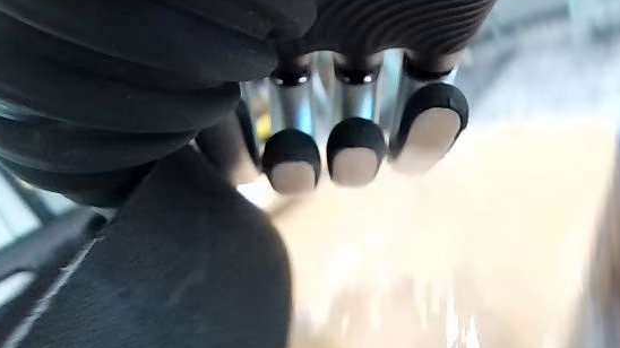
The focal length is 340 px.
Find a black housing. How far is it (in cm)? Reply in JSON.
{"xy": [119, 336], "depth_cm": 6.7}
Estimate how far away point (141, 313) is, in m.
0.070
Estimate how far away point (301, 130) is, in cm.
11.9
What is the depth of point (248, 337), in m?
0.084
